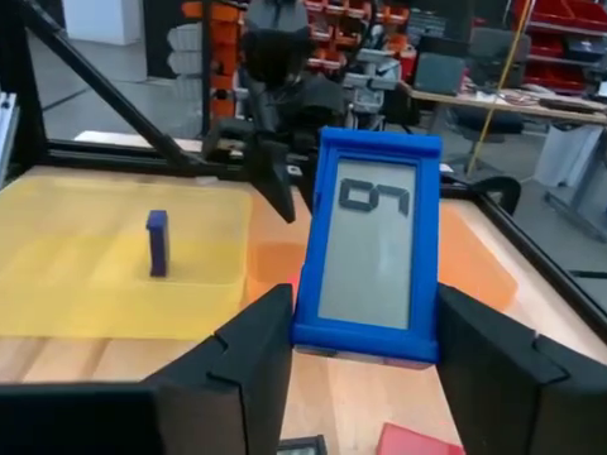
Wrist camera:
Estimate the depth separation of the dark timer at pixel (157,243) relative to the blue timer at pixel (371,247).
about 31.2 cm
